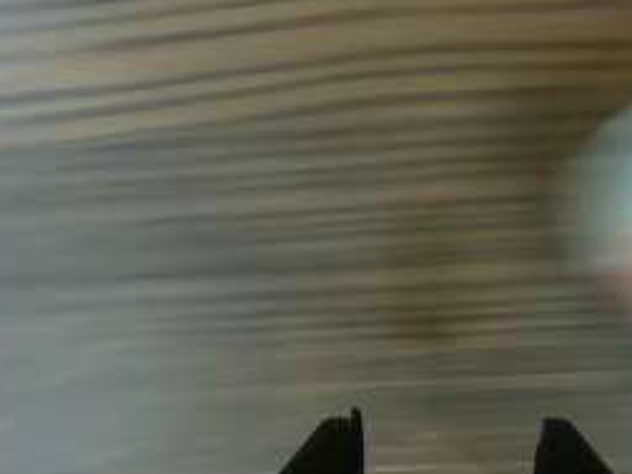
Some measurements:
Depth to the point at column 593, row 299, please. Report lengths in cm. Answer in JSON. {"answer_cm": 10.8}
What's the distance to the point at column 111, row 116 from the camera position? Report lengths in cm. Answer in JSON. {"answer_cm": 10.4}
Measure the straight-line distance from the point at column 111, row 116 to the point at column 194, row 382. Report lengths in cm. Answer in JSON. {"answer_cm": 3.8}
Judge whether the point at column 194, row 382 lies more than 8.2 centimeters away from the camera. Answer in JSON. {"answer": true}
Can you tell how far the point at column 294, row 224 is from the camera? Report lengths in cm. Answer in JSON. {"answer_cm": 10.7}
